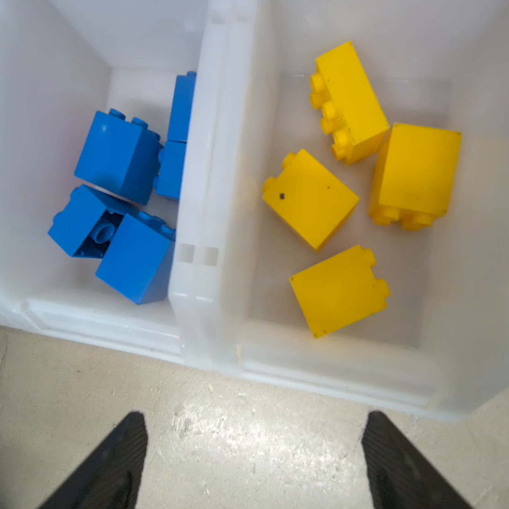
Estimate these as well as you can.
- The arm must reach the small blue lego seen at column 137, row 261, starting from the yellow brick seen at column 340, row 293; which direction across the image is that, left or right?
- left
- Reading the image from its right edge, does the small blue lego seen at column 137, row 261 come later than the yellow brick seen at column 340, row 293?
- yes
